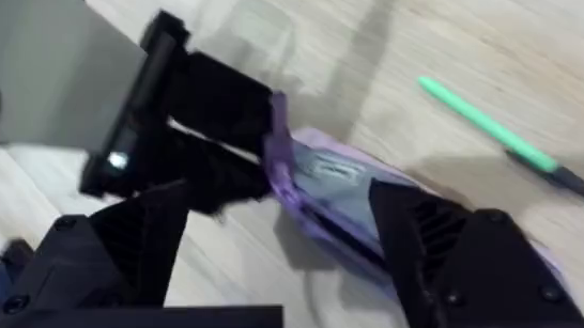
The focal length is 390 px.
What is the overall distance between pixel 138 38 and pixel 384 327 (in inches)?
14.31

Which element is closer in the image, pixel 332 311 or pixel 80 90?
pixel 80 90

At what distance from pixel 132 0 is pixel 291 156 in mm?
289

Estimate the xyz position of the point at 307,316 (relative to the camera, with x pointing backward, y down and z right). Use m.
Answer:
(-0.335, 0.130, 0.013)

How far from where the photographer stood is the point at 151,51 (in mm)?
194

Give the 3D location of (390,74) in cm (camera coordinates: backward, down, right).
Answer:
(-32.1, -7.3, 8.0)

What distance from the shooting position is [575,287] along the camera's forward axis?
27.6 cm

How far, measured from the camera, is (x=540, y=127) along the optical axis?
28.6 centimetres

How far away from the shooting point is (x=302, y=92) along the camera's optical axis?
34.5cm

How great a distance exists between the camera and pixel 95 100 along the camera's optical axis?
6.55 inches

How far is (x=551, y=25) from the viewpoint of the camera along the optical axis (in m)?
0.286

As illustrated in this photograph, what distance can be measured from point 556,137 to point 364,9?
6.88 inches

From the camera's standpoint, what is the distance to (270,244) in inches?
13.74

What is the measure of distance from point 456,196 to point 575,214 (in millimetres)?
76

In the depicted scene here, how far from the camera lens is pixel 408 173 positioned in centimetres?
31.3

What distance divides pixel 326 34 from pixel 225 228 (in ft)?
0.646

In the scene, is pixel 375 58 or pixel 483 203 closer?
pixel 483 203

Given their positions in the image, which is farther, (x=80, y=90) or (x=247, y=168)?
(x=247, y=168)

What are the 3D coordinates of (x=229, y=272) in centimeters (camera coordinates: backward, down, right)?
(-36.0, 10.1, -5.8)

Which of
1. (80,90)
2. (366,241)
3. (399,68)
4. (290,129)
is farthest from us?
(290,129)

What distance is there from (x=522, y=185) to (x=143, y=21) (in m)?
0.379

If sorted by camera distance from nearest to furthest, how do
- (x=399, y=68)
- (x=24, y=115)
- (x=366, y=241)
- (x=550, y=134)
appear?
(x=24, y=115)
(x=366, y=241)
(x=550, y=134)
(x=399, y=68)

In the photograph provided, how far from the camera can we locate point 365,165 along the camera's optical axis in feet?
0.897
